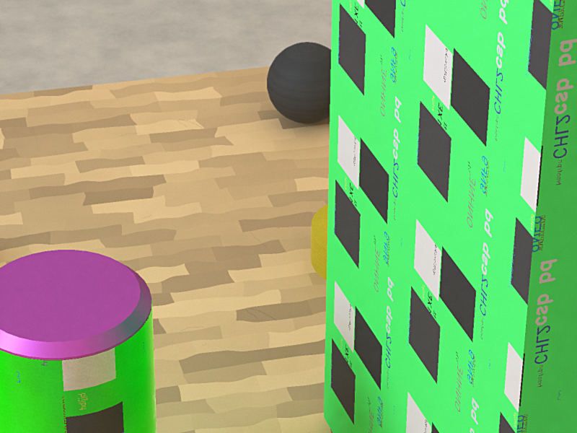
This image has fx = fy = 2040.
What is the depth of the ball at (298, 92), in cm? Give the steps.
True span ~ 4.1 cm
Opposite edges: (298, 42), (298, 122)
Span in the image = 122 - 42 = 80 px
Depth = focal length * true span / span in the image = 2040 * 4.1 / 80 = 104.5 cm
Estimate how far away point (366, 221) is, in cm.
77.3
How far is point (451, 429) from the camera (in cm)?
72.6
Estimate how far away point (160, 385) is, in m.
0.892
